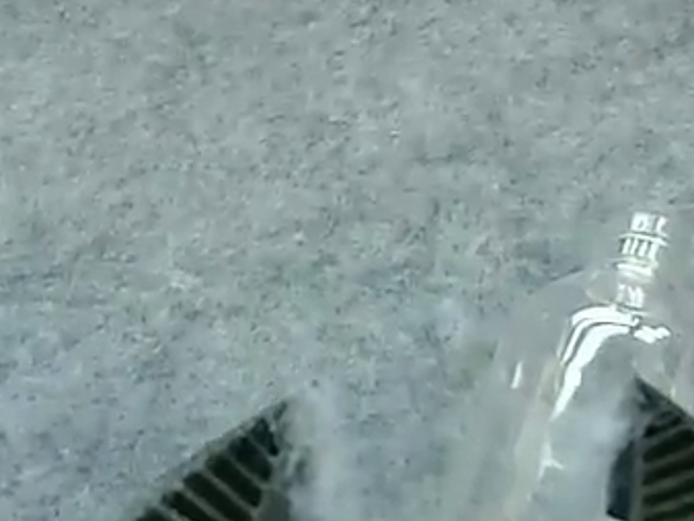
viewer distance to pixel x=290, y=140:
24.3 centimetres
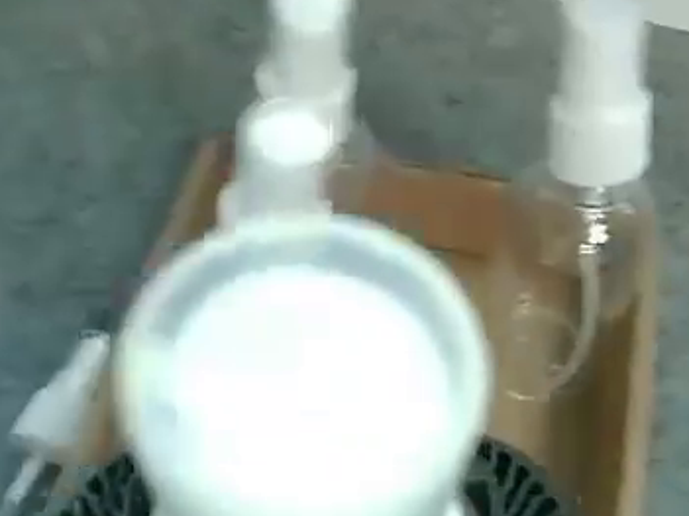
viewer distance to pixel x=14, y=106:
36.1 centimetres
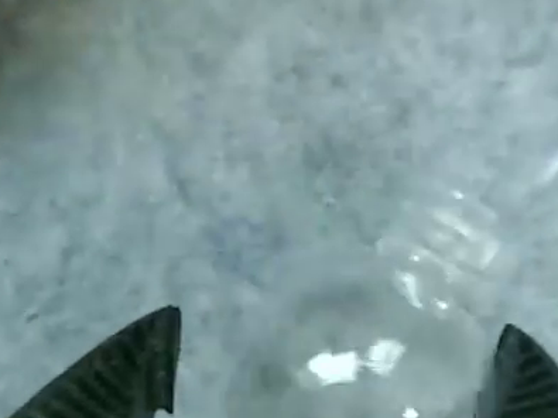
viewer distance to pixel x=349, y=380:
13.0 centimetres
